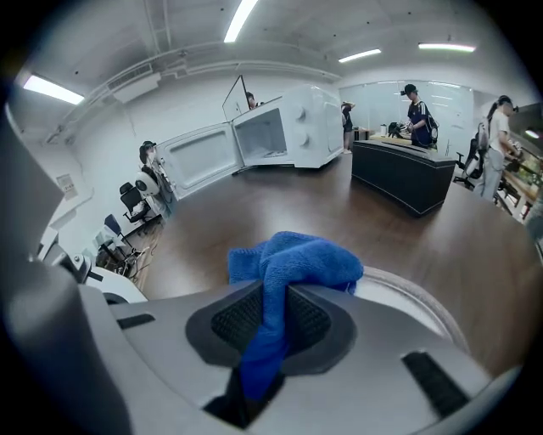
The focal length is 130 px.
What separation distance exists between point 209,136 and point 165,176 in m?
0.258

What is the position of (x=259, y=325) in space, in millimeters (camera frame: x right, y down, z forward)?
(-12, 96, 92)

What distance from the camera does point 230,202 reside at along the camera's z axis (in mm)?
343

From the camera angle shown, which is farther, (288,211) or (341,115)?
(341,115)

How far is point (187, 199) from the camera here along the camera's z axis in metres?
0.478

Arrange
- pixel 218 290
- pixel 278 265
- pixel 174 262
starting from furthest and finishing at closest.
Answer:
1. pixel 174 262
2. pixel 278 265
3. pixel 218 290

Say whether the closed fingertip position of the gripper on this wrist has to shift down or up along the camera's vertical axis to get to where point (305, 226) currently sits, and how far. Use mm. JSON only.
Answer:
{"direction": "up", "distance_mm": 38}

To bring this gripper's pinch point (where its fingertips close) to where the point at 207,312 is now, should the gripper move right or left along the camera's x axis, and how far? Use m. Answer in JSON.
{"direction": "left", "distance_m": 0.025}

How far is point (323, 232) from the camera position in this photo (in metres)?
0.181

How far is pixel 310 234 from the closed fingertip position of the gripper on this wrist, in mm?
104

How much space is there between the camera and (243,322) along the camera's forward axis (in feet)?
0.237

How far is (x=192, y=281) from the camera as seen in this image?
0.156m

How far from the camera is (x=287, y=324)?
93 millimetres

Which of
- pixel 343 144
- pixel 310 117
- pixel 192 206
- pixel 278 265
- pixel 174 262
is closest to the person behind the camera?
pixel 278 265

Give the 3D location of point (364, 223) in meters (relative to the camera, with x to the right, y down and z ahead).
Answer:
(0.140, 0.010, 0.172)

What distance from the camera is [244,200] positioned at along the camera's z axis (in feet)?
1.092

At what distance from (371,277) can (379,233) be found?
82 millimetres

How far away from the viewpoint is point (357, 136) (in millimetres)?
3185

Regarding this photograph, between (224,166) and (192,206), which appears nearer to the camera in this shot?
(192,206)

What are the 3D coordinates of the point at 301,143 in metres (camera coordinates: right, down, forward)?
(0.085, -0.223, 0.351)

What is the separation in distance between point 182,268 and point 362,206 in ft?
1.095

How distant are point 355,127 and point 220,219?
5.029 meters

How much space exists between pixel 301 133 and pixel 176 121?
364.9cm

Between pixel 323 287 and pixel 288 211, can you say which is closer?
pixel 323 287

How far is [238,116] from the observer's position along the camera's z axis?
1.580ft

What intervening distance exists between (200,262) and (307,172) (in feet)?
1.300

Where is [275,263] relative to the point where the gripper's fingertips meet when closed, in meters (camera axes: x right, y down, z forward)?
(0.009, -0.015, -0.006)
